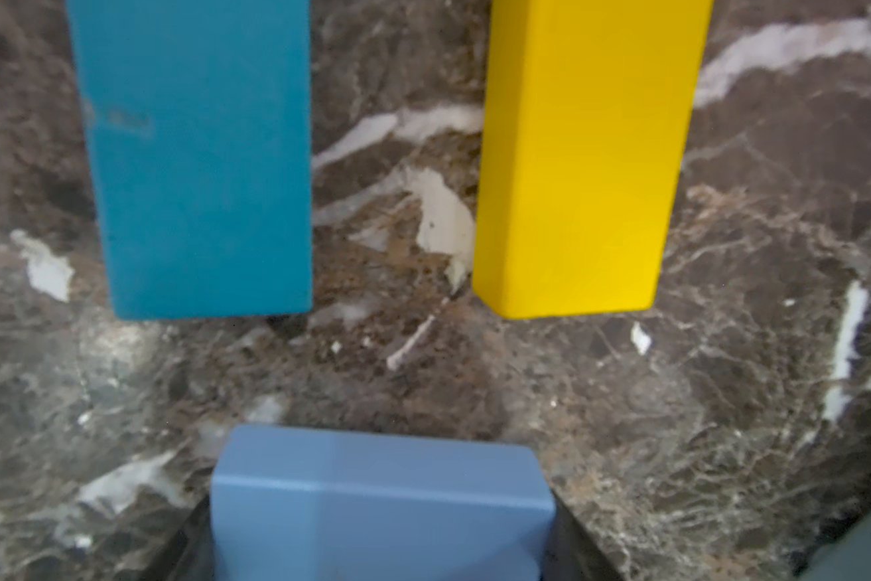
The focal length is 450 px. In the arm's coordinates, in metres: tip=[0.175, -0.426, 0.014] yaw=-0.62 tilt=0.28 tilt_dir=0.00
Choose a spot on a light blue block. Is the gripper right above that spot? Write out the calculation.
Light blue block: at (374, 513)
Going straight down, the gripper lands at: (376, 513)
Gap right in the picture ≈ -0.003 m
Gap up in the picture ≈ 0.013 m
Picture right, in the arm's axes = (cos(yaw), sin(yaw)) = (cos(-0.62), sin(-0.62)) = (0.814, -0.581)
Picture up, in the arm's axes = (-sin(yaw), cos(yaw)) = (0.581, 0.814)
Move = gap right · picture right + gap up · picture up = -0.003 · (0.814, -0.581) + 0.013 · (0.581, 0.814) = (0.005, 0.012) m
Target = tip + move = (0.175, -0.426) + (0.005, 0.012) = (0.180, -0.414) m
Distance to move = √(0.005² + 0.012²) = 0.013 m
Lined up (within 0.02 m)? 0.013 < 0.02, so yes
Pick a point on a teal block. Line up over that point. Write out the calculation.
Teal block: at (195, 91)
Going straight down, the gripper lands at: (376, 513)
Gap right in the picture ≈ -0.026 m
Gap up in the picture ≈ 0.079 m
Picture right, in the arm's axes = (cos(yaw), sin(yaw)) = (cos(-0.62), sin(-0.62)) = (0.814, -0.581)
Picture up, in the arm's axes = (-sin(yaw), cos(yaw)) = (0.581, 0.814)
Move = gap right · picture right + gap up · picture up = -0.026 · (0.814, -0.581) + 0.079 · (0.581, 0.814) = (0.025, 0.079) m
Target = tip + move = (0.175, -0.426) + (0.025, 0.079) = (0.200, -0.347) m
Distance to move = √(0.025² + 0.079²) = 0.083 m
Lined up before the move (within 0.02 m)? 0.083 ≥ 0.02, so no
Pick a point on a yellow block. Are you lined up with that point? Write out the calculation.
Yellow block: at (593, 98)
Going straight down, the gripper lands at: (376, 513)
Gap right in the picture ≈ 0.034 m
Gap up in the picture ≈ 0.078 m
Picture right, in the arm's axes = (cos(yaw), sin(yaw)) = (cos(-0.62), sin(-0.62)) = (0.814, -0.581)
Picture up, in the arm's axes = (-sin(yaw), cos(yaw)) = (0.581, 0.814)
Move = gap right · picture right + gap up · picture up = 0.034 · (0.814, -0.581) + 0.078 · (0.581, 0.814) = (0.073, 0.044) m
Target = tip + move = (0.175, -0.426) + (0.073, 0.044) = (0.248, -0.382) m
Distance to move = √(0.073² + 0.044²) = 0.085 m
Lined up (within 0.02 m)? 0.085 ≥ 0.02, so no
